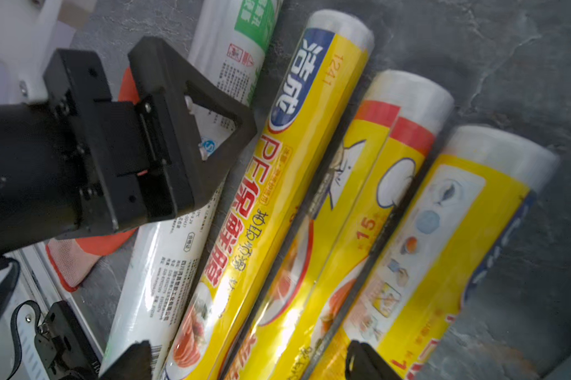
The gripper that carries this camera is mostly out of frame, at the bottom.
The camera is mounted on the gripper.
- tool-frame up/down offset to the plastic wrap roll @ (328, 61): 85 millimeters up
- fingertip-to-plastic wrap roll @ (328, 61) lateral offset: 37 millimeters to the right
- end effector lateral offset to the orange glove @ (73, 255): 187 millimeters to the left
- fingers to the plastic wrap roll @ (328, 61) forward along the tool axis: 95 millimeters
- remaining stroke from the gripper tips to the orange glove @ (73, 255): 179 millimeters
